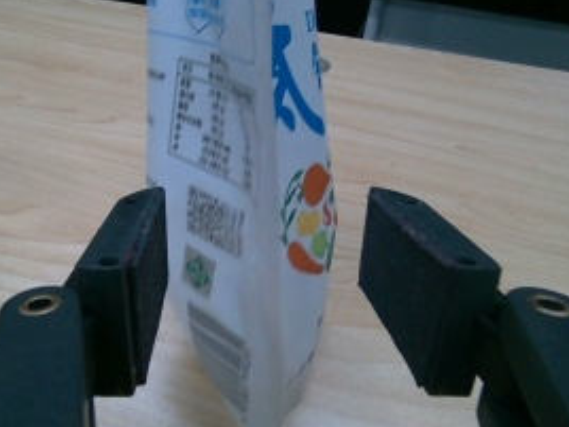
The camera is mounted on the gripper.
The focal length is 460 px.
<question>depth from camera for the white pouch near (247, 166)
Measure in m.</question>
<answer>0.091 m</answer>
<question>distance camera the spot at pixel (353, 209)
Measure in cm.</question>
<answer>25.3 cm</answer>
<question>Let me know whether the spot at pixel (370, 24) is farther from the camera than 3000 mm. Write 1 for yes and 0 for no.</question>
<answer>0</answer>
